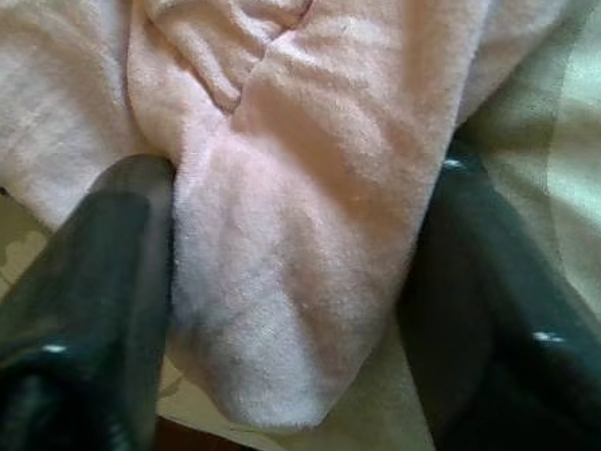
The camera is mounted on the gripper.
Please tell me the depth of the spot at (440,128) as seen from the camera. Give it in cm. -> 7.4
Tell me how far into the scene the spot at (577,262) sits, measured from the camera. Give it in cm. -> 8.2
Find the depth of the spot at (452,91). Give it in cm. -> 7.3
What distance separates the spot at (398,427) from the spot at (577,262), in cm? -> 4.0
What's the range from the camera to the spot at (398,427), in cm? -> 9.4
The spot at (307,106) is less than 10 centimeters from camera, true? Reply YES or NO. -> YES
